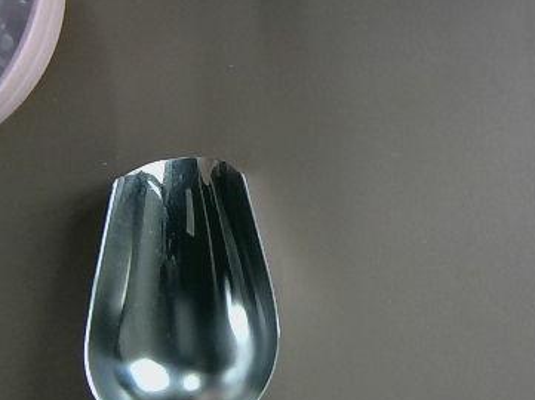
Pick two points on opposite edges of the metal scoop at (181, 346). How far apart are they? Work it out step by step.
True size ≈ 9.8 cm
Endpoints: (86, 332), (275, 361)
Size in the image = √((275 − 86)² + (361 − 332)²) = 191 px
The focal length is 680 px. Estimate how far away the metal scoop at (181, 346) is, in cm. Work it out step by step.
Distance from the camera = focal length × true size ÷ size in the image = 680 × 9.8 ÷ 191 = 34.9 cm
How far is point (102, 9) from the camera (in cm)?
38.9
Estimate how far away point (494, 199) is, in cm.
39.4
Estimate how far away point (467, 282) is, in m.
0.392
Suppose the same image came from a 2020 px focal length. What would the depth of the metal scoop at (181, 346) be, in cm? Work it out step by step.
Distance from the camera = focal length × true size ÷ size in the image = 2020 × 9.8 ÷ 191 = 103.6 cm
